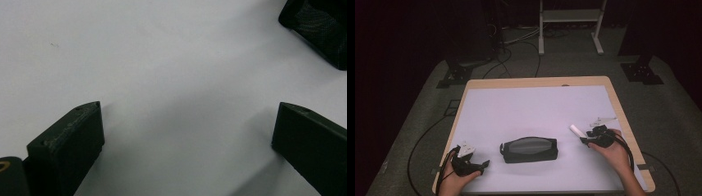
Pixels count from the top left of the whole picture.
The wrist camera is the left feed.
The distance from the camera to the pouch at [327, 27] is 11.6 cm.
Comparing how far the surface at [235, 138] and the surface at [256, 54] are from the camera, the farther is the surface at [256, 54].
Looking at the surface at [55, 10] and the surface at [296, 153], what sits nearer the lens is the surface at [296, 153].
The estimated depth of the surface at [86, 11] from the camera is 15.0 cm.
The range from the camera to the surface at [133, 176] is 9.6 cm.
distance from the surface at [86, 11] to the pouch at [327, 27] is roughly 16.6 cm
The picture puts the surface at [98, 43] at a depth of 13.6 cm.
